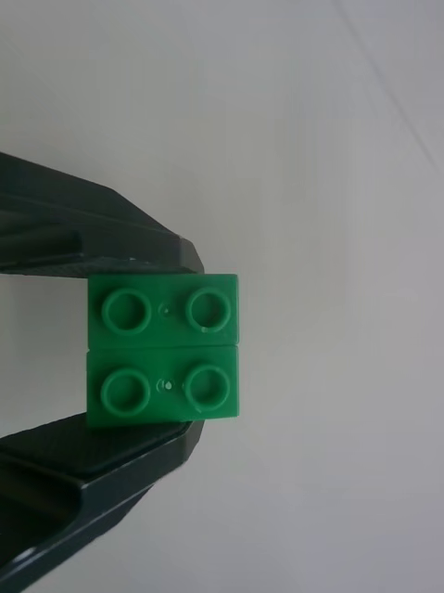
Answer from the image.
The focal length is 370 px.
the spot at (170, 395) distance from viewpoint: 7.8 centimeters.
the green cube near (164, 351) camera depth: 7.8 centimeters.
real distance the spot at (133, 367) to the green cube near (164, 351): 0.7 centimeters.
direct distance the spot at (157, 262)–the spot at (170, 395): 2.9 centimeters.
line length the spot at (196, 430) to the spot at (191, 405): 1.0 centimeters.
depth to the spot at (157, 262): 7.2 centimeters.
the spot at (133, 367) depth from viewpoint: 7.6 centimeters.
